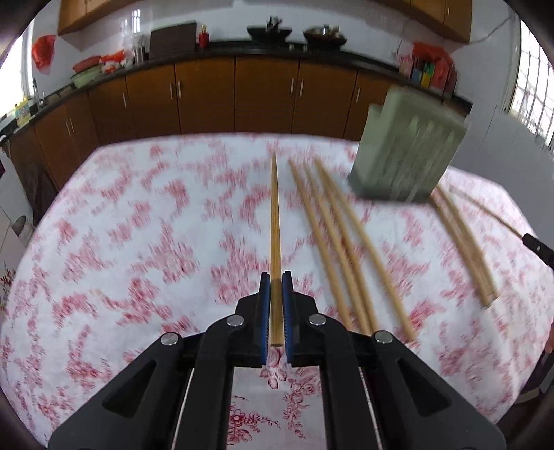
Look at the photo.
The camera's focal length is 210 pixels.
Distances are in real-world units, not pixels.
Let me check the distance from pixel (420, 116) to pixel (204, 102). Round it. about 133 cm
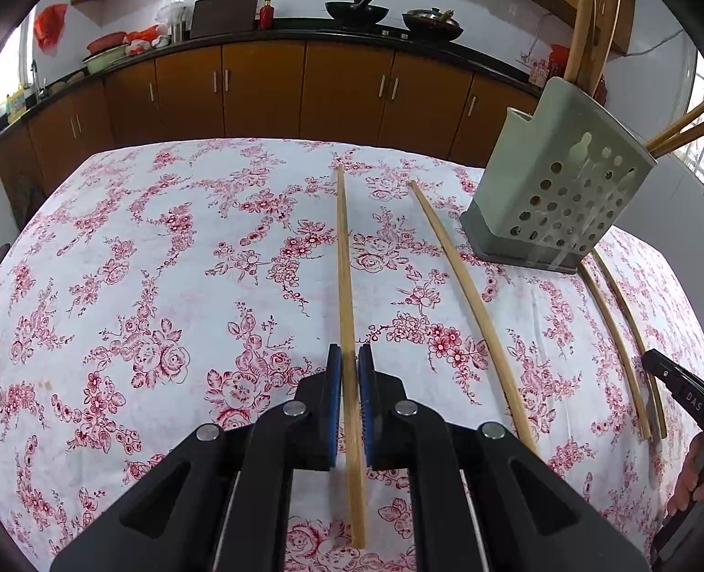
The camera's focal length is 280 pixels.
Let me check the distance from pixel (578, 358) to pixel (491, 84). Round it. about 138 cm
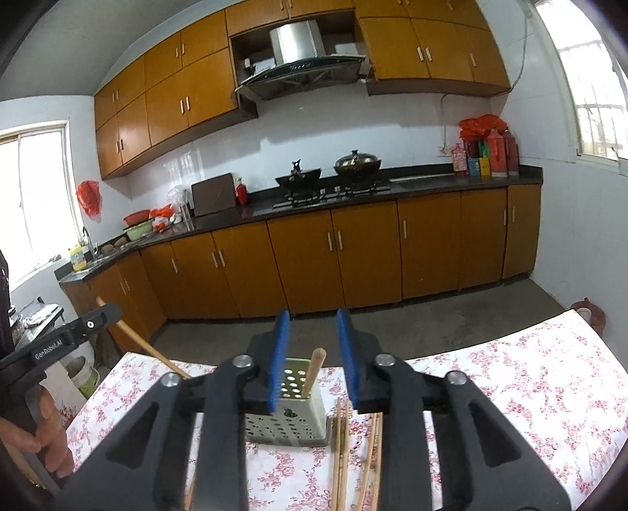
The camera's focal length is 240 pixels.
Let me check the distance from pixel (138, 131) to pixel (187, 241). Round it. about 111 cm
